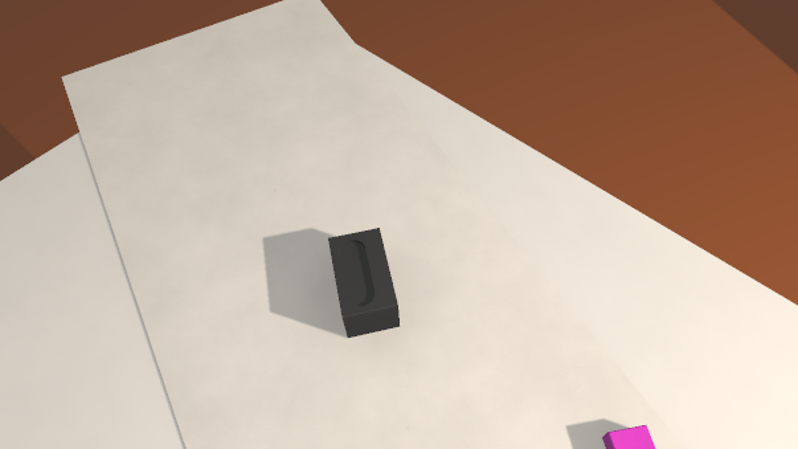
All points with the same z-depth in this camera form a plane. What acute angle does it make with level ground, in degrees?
34
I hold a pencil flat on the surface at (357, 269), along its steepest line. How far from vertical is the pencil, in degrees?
90
